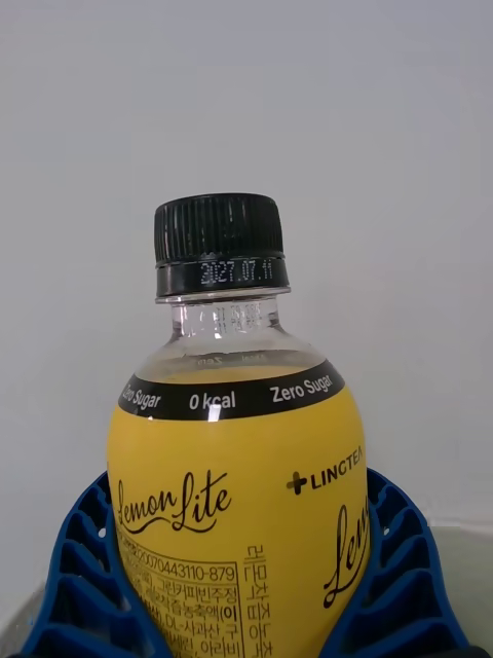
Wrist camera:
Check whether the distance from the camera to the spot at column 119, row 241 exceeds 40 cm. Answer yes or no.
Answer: no
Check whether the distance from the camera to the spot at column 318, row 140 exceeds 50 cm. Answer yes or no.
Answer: no
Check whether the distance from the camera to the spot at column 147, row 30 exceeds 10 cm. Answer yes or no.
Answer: yes
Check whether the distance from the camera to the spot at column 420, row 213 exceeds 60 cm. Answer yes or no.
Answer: no
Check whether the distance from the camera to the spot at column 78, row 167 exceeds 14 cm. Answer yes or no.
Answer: yes
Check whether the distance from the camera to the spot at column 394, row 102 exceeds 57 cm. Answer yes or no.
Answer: no
